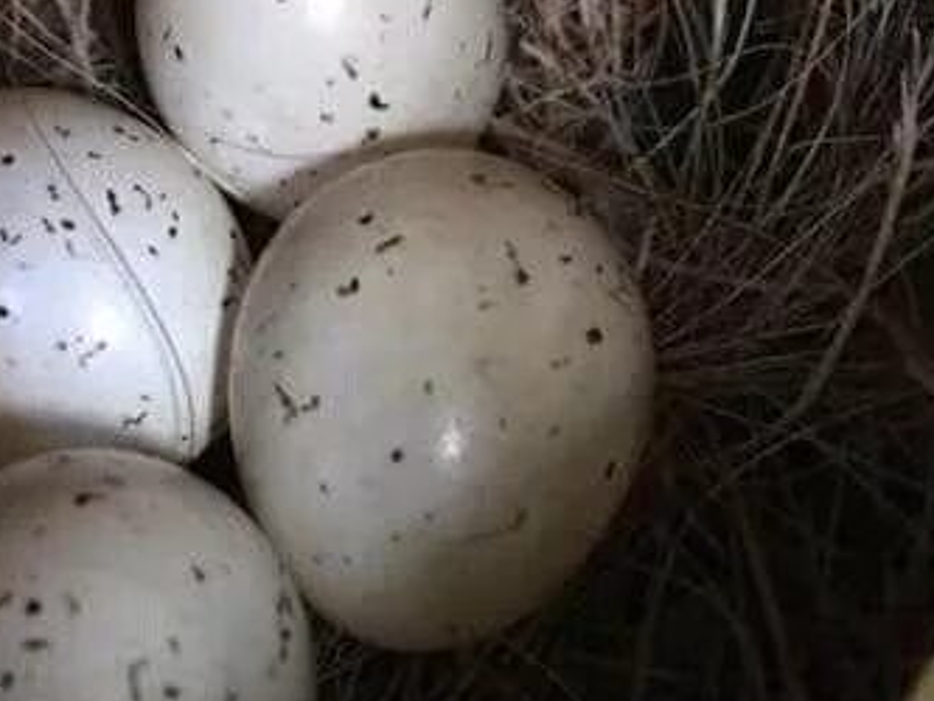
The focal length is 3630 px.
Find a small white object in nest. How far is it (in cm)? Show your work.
Location: (438, 393)
Endpoints: (410, 651), (467, 152)
Size in the image = √((467 - 410)² + (651 - 152)²) = 502 px
Real size ≈ 1.7 cm
Distance = focal length · real size / size in the image = 3630 · 1.7 / 502 = 12.3 cm
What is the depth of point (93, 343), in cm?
13.2
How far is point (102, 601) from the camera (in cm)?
12.0
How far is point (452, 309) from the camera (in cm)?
12.6
